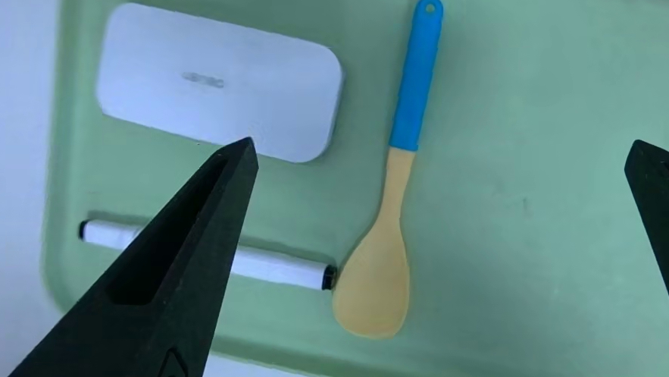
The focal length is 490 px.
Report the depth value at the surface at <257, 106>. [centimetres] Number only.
25.0
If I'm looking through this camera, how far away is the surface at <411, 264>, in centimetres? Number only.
26.9
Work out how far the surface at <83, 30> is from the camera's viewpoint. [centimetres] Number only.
30.4
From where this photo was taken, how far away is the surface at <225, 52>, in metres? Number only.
0.250
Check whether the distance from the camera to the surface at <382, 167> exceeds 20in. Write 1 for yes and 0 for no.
0
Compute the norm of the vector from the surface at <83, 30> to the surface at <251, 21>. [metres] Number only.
0.103
